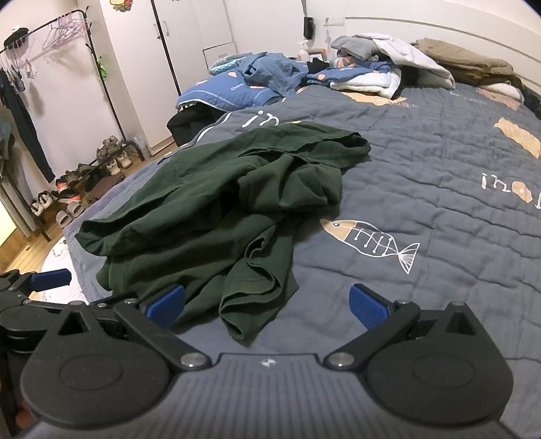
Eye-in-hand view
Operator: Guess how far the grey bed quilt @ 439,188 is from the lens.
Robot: About 0.338 metres.
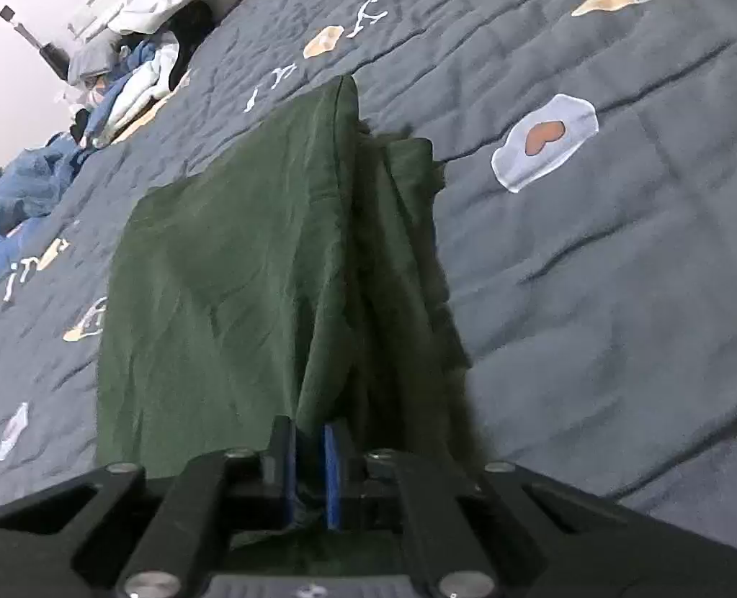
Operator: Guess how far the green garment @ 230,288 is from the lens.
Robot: About 0.278 metres.
